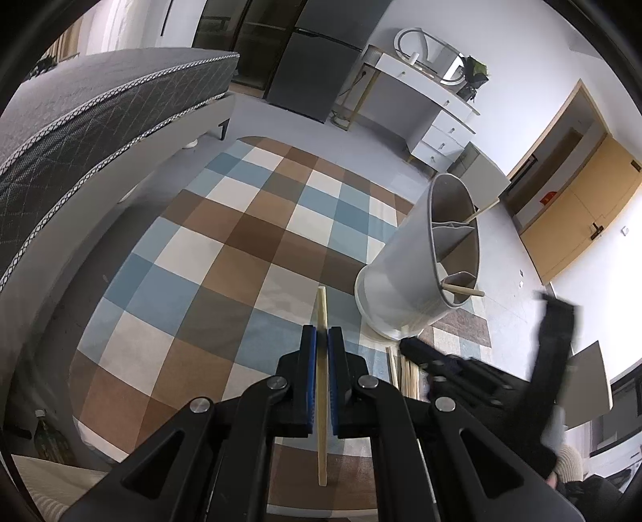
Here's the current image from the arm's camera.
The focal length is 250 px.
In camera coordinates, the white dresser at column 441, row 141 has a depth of 1.517 m.
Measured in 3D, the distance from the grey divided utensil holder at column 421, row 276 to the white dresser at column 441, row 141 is 1.846 m.
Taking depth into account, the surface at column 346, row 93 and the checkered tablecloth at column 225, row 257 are 2.074 m apart.
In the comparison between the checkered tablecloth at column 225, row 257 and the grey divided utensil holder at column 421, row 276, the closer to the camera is the grey divided utensil holder.
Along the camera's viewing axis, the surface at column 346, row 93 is 1.671 m out.
